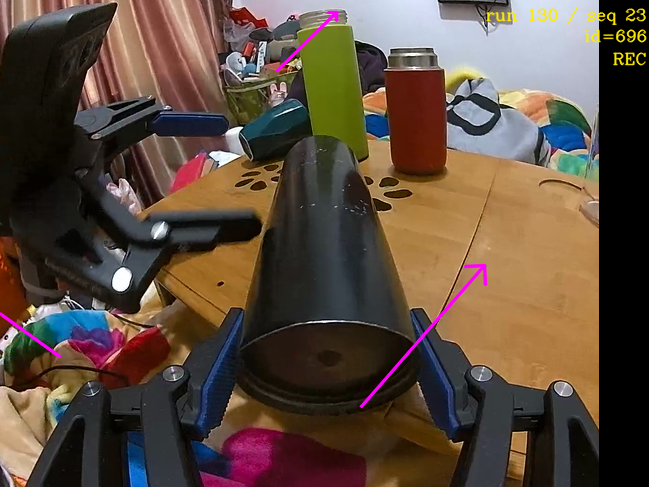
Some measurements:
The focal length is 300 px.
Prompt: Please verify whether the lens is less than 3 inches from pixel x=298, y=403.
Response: Nope

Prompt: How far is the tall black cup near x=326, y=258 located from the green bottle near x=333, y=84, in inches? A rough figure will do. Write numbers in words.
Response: Ten inches

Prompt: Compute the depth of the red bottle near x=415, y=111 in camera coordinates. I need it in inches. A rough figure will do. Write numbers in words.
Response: Nine inches

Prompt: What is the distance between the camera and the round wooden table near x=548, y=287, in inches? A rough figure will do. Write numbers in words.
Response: Five inches

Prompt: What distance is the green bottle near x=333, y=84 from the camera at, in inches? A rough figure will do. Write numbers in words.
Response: Eleven inches

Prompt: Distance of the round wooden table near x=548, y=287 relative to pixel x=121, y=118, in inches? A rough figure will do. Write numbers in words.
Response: Twelve inches

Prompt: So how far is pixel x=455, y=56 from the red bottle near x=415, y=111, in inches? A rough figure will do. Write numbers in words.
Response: Sixty-two inches

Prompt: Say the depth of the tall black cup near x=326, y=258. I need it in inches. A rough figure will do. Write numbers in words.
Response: Four inches

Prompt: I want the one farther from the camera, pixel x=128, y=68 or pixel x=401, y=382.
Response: Pixel x=128, y=68

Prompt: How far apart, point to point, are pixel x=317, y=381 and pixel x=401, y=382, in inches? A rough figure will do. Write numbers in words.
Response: One inch

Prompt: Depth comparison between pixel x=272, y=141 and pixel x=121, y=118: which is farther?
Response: Pixel x=272, y=141

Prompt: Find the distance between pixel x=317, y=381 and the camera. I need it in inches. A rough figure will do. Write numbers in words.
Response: Four inches

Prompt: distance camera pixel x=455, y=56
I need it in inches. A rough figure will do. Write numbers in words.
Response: Fifty inches

